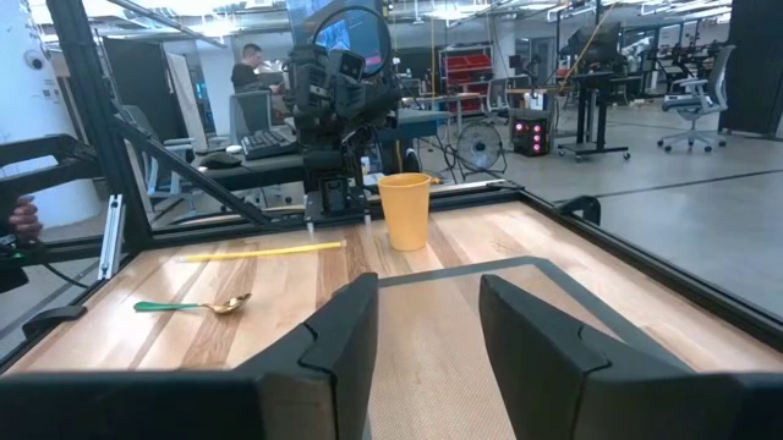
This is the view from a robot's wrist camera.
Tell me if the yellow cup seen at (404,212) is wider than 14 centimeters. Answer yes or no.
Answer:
no
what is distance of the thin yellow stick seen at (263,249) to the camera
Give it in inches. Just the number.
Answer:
25.9
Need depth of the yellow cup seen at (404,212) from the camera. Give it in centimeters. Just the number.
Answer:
58.0
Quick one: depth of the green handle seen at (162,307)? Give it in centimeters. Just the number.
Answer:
49.9
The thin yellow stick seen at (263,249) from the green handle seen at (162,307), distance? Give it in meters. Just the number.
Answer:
0.187
